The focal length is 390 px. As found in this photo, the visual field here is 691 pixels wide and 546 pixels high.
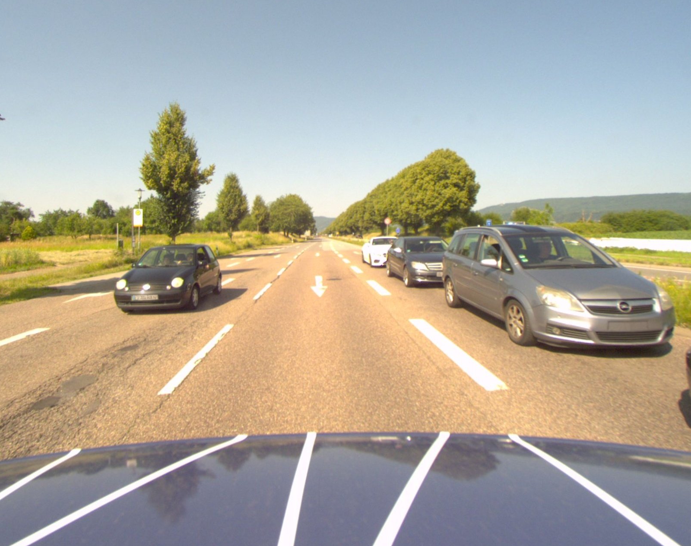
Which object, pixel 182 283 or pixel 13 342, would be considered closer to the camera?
pixel 13 342

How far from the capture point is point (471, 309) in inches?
281

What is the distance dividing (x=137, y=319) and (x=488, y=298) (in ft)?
22.4

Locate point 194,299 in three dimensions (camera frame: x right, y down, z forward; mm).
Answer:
(-3263, 548, 8315)

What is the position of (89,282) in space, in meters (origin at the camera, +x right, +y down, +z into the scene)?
(-10.60, 0.38, 15.55)

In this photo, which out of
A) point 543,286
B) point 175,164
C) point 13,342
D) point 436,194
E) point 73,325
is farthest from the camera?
point 436,194

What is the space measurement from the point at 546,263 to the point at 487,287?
142 cm

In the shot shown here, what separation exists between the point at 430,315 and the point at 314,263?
14.3 metres

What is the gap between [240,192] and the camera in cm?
4769

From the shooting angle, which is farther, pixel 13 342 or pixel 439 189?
pixel 439 189

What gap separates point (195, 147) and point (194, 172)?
2304 mm

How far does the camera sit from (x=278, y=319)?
311 inches

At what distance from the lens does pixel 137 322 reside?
25.6 ft

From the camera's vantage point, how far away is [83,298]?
36.7 feet

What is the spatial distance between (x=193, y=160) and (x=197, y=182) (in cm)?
182

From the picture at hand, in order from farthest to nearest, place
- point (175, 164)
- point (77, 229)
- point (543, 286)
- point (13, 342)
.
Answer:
1. point (77, 229)
2. point (175, 164)
3. point (13, 342)
4. point (543, 286)

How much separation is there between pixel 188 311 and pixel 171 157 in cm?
2143

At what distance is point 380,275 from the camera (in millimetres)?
15444

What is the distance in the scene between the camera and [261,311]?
8.71 meters

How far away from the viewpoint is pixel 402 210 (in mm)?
77372

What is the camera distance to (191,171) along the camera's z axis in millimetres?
27128

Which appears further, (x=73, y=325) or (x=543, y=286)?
(x=73, y=325)

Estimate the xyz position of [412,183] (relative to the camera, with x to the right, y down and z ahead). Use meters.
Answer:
(11.93, -16.09, 70.34)
